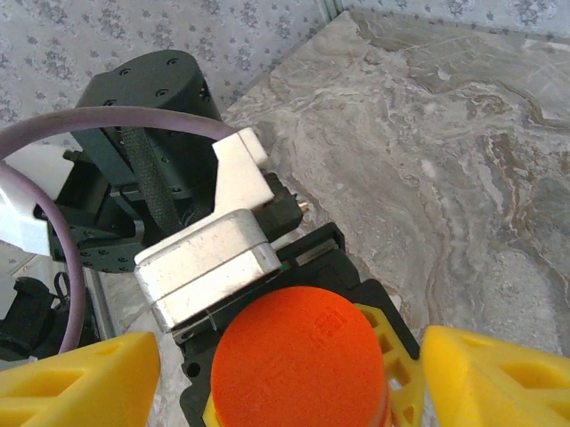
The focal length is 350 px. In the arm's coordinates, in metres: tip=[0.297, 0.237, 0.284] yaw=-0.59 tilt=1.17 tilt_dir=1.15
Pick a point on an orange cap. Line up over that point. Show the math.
Orange cap: pixel (297, 359)
Spot straight below the gripper: (294, 349)
Error right in the picture ≈ 0.001 m
Error up in the picture ≈ -0.003 m
Picture right, in the arm's axes = (cos(yaw), sin(yaw)) = (cos(-0.59), sin(-0.59)) = (0.831, -0.556)
Picture up, in the arm's axes = (-sin(yaw), cos(yaw)) = (0.556, 0.831)
Move = error right * picture right + error up * picture up = 0.001 * (0.831, -0.556) + (-0.003) * (0.556, 0.831) = (-0.001, -0.003) m
New position = tip + move = (0.297, 0.237) + (-0.001, -0.003) = (0.296, 0.234) m
Length of the move = sqrt((-0.001)^2 + (-0.003)^2) = 0.003 m
Lined up before moving (within 0.02 m)? 0.003 < 0.02, so yes
